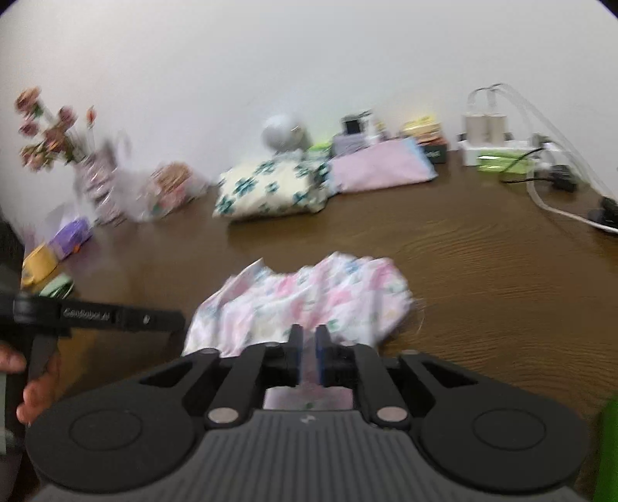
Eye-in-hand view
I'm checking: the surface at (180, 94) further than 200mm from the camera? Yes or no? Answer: Yes
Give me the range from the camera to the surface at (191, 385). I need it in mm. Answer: 67mm
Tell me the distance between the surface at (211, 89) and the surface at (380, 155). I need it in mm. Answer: 453mm
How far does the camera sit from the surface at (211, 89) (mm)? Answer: 575mm
